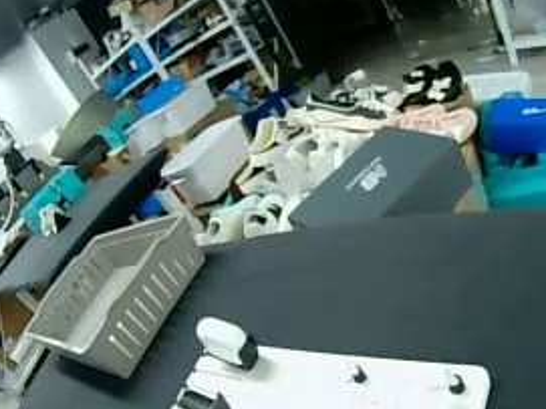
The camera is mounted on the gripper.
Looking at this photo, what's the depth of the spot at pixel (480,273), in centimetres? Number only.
33
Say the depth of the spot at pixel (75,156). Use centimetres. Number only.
383
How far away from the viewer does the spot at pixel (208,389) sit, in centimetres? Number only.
39
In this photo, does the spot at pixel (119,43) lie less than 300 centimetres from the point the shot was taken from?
nope
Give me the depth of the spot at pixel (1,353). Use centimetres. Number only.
267
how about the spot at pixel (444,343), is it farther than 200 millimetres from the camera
yep
